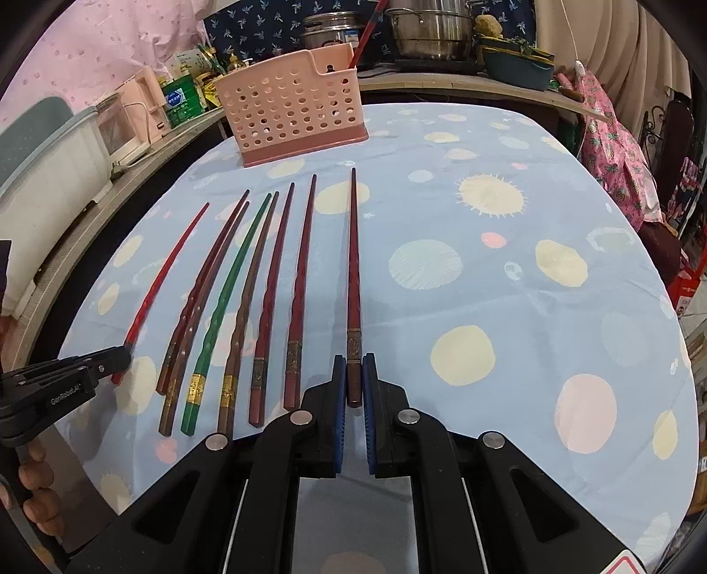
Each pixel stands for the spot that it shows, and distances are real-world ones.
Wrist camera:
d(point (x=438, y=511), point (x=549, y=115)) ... 0.95 m
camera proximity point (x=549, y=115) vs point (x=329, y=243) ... Point (x=329, y=243)
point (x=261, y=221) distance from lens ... 0.24 m
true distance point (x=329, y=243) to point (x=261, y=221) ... 0.09 m
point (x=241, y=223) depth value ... 0.25 m
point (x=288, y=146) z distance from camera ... 0.33 m
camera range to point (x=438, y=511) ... 0.04 m
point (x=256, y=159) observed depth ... 0.34 m
